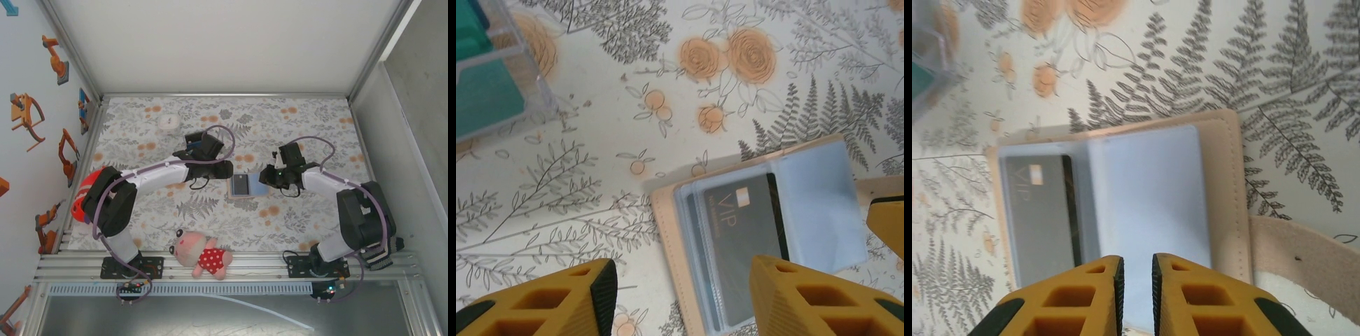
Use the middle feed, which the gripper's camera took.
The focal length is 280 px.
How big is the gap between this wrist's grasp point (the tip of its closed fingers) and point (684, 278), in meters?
0.08

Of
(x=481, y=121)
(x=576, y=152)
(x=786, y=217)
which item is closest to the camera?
(x=481, y=121)

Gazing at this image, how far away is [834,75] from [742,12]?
0.09 meters

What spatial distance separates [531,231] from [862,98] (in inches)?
10.46

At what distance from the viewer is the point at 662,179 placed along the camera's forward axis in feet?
0.55

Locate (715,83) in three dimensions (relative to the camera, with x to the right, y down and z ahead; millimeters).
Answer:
(26, -56, 182)

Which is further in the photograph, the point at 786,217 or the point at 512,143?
the point at 786,217

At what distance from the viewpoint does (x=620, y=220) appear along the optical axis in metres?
0.16

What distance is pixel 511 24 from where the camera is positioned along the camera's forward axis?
0.14 m

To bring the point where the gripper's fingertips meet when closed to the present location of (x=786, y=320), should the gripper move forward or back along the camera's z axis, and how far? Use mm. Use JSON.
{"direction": "back", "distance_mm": 30}

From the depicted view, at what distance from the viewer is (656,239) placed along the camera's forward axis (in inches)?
6.51

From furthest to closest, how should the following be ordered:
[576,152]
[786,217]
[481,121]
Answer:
[786,217]
[576,152]
[481,121]

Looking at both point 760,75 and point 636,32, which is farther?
point 760,75

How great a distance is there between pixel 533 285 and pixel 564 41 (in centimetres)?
13.0

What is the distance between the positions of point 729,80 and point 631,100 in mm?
69

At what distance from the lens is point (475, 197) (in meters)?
0.13

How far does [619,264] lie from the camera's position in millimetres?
158

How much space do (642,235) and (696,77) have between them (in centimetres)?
10.4

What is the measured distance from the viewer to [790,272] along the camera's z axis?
77 millimetres

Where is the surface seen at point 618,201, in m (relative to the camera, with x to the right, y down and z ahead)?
(-0.033, 0.019, 0.158)

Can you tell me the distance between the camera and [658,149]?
0.550 feet

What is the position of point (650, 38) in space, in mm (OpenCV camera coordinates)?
(-16, -79, 168)

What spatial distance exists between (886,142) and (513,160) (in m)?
0.29

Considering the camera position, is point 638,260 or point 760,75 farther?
point 760,75

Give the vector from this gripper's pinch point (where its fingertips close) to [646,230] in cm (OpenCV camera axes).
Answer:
(-2.0, 0.2, 7.0)

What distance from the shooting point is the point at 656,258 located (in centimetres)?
16.4

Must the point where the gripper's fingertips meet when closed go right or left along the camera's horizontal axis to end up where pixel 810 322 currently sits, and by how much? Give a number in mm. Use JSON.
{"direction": "right", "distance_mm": 25}
